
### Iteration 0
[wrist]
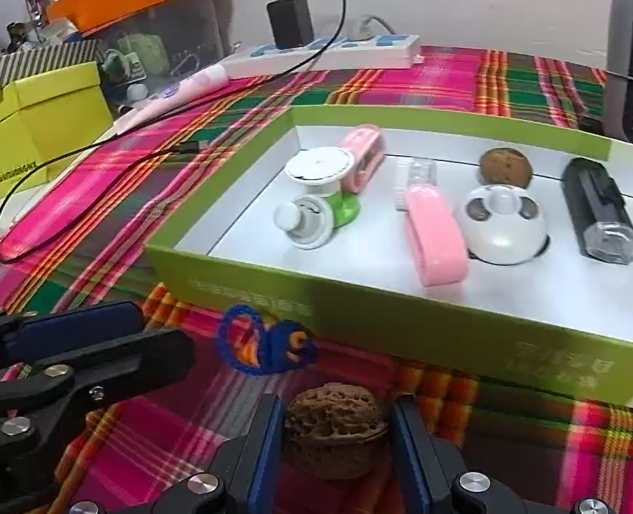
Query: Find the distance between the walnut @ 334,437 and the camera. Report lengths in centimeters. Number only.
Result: 10.0
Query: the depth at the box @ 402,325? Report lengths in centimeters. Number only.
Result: 12.7
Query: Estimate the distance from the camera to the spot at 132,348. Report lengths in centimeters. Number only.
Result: 10.9
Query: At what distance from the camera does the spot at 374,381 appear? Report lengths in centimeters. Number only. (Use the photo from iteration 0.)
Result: 13.7
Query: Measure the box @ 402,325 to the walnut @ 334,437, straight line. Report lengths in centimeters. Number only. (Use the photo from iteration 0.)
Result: 4.4

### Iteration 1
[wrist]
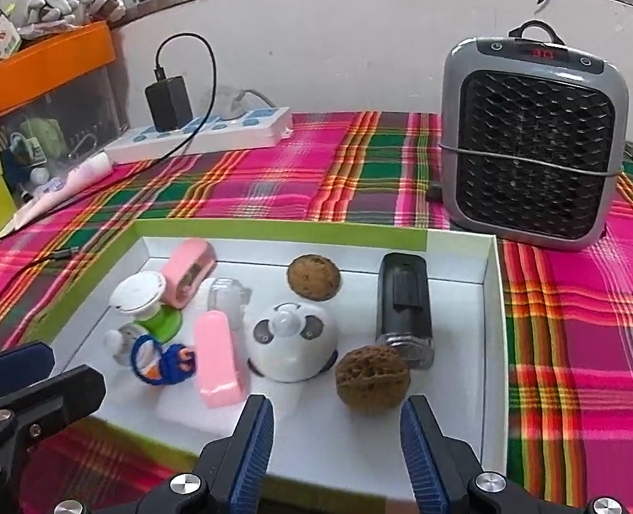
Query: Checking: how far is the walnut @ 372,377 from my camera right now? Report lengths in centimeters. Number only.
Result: 15.4
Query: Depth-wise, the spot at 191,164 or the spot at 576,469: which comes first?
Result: spot at 576,469
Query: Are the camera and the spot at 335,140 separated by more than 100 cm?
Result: No.
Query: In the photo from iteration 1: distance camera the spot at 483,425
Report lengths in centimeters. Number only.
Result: 15.1
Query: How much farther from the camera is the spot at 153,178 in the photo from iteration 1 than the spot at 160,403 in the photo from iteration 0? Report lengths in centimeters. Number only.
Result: 27.8
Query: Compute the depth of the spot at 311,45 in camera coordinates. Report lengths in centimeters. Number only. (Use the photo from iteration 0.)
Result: 45.0
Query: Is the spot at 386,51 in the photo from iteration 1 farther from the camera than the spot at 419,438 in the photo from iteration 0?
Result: Yes.
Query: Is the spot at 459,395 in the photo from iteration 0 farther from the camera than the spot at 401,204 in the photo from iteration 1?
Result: No.
